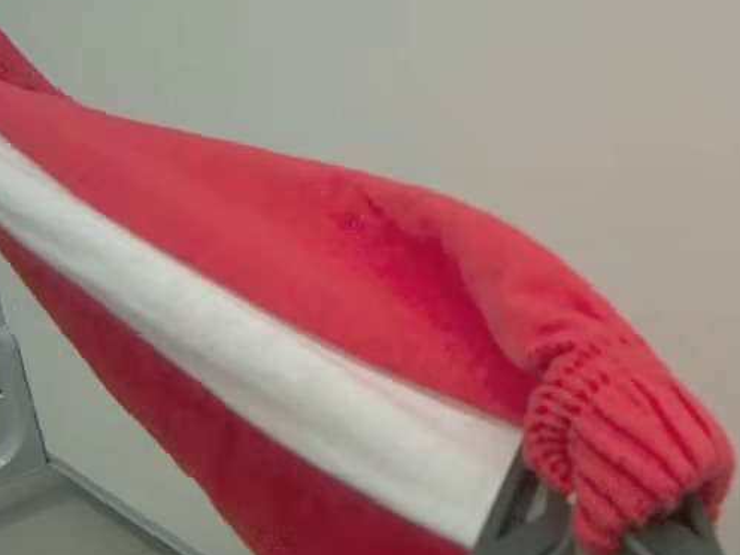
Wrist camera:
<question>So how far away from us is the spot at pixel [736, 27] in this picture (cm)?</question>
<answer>29.7 centimetres.</answer>
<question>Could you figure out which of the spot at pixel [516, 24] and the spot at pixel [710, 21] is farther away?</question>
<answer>The spot at pixel [516, 24].</answer>
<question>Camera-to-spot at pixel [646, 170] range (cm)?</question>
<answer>33.8 centimetres.</answer>
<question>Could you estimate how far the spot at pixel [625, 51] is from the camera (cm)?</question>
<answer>33.2 centimetres.</answer>
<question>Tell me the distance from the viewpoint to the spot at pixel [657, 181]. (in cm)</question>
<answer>33.4 centimetres.</answer>
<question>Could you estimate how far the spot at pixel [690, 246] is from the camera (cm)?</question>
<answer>32.9 centimetres.</answer>
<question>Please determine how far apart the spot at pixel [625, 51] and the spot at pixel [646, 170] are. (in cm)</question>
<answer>5.7 centimetres.</answer>
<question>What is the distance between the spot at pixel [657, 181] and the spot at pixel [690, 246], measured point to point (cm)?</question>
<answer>3.5 centimetres.</answer>
